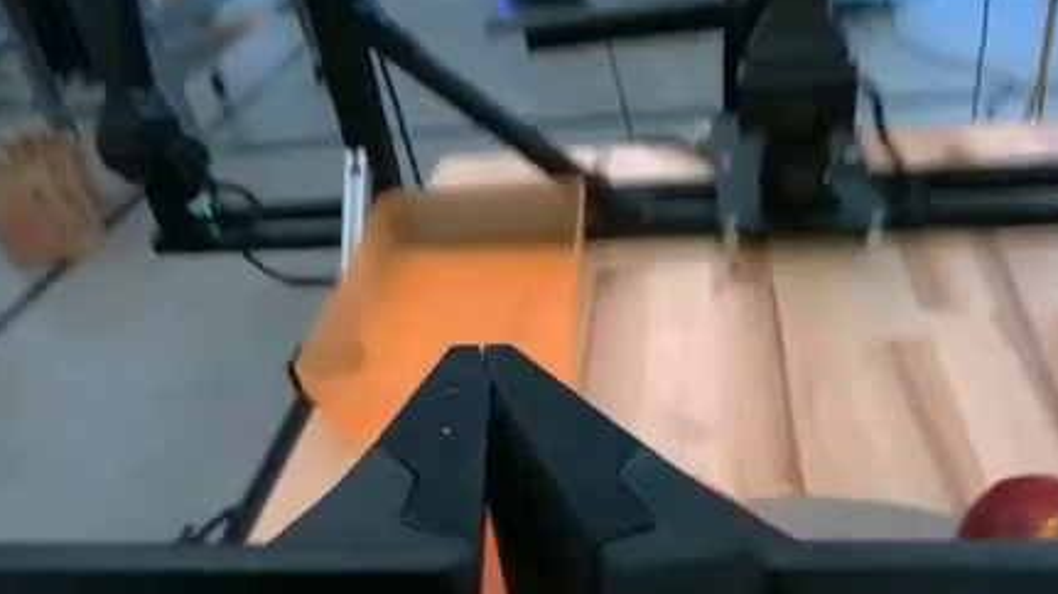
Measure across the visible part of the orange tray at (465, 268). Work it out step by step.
Physical size ≈ 21.2 cm
Edge pixels: (314, 324), (580, 303)
Apparent size = √((580 - 314)² + (324 - 303)²) = 267 px
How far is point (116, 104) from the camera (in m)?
0.786
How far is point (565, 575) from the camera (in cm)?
7.2
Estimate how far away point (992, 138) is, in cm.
71.2
